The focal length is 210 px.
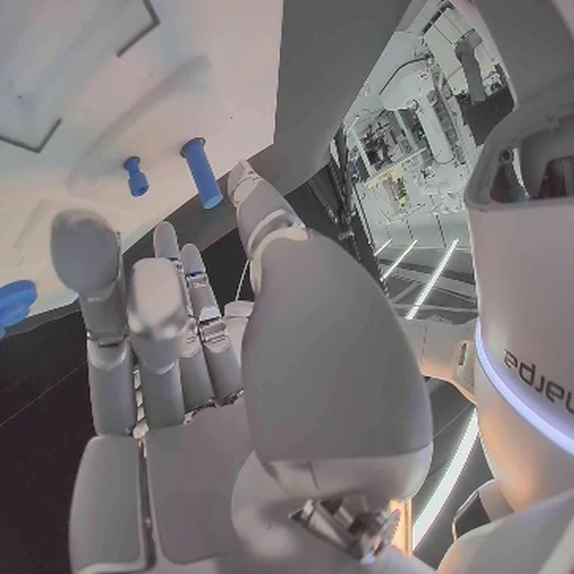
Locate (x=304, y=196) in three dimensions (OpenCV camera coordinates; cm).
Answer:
(6.2, -24.3, 69.8)

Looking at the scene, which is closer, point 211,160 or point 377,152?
point 211,160

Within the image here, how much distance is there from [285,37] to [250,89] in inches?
1.68

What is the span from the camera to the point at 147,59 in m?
0.062

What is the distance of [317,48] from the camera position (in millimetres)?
128

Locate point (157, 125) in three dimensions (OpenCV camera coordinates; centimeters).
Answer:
(-8.1, -8.3, 10.4)

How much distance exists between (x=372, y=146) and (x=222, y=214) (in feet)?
10.429

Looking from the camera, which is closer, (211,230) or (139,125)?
(139,125)

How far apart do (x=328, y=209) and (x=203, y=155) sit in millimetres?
613

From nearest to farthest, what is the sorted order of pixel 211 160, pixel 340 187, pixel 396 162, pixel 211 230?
1. pixel 211 160
2. pixel 211 230
3. pixel 340 187
4. pixel 396 162

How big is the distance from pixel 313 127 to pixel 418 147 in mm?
3319

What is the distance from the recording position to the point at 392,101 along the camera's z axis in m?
1.972

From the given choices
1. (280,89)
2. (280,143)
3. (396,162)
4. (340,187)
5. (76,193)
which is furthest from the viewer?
(396,162)

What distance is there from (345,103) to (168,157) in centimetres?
25.1

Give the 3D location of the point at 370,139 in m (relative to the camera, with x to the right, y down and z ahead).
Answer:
(1.296, -1.714, 2.779)

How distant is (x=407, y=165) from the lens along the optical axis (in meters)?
2.891

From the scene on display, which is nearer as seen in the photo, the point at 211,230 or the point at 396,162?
the point at 211,230

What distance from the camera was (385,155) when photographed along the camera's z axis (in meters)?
2.837

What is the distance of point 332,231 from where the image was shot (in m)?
0.725

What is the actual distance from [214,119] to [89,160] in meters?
0.095

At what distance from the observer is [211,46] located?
8.1 centimetres

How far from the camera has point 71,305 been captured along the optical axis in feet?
0.844

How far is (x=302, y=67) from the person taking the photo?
0.143m
